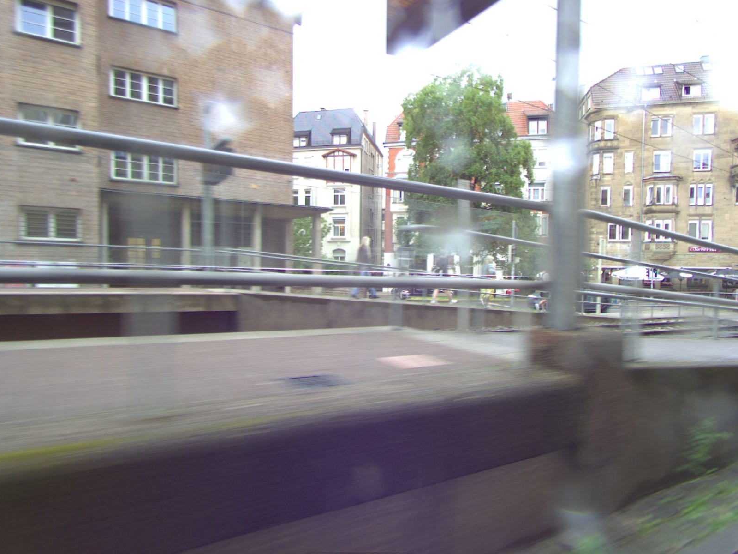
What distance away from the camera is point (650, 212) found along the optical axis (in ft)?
152

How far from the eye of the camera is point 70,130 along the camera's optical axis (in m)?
1.34

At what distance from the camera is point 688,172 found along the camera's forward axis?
1808 inches

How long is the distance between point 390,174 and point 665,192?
53.7 meters

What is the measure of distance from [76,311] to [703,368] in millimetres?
9502

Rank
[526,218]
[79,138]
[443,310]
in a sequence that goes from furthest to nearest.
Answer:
[443,310]
[526,218]
[79,138]

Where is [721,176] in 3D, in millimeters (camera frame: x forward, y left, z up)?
(45538, -34864, 9544)

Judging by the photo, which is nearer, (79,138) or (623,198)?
(79,138)

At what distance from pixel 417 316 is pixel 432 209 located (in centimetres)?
1984

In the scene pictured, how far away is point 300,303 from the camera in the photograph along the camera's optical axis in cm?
1063

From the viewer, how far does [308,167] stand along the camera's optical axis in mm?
1824

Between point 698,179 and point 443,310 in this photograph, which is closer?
point 443,310

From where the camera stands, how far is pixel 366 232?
5868cm

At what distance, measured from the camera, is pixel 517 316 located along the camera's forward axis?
2.51m

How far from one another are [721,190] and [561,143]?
181 feet

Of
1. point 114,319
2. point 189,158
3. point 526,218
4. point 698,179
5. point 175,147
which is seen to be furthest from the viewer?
point 698,179

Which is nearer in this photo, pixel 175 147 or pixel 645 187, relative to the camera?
pixel 175 147

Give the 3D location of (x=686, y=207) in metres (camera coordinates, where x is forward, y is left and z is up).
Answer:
(46.28, -31.91, 6.73)

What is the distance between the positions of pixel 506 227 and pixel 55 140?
28256 millimetres

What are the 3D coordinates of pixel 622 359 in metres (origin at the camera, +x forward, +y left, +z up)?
(3.04, -1.68, -0.53)

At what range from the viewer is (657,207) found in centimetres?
4585

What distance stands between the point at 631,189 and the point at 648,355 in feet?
168

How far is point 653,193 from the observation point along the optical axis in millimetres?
51103
